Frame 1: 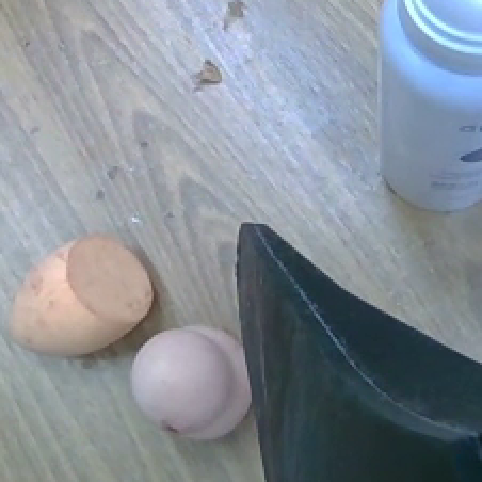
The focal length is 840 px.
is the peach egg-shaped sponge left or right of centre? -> left
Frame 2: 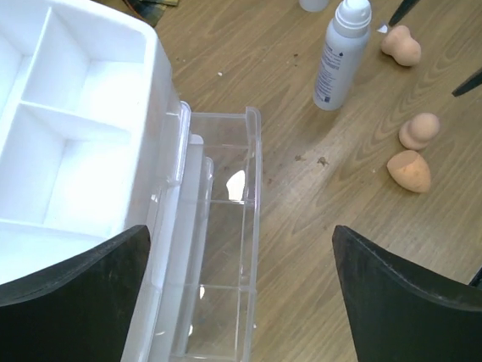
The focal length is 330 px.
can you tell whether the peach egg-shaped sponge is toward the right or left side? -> right
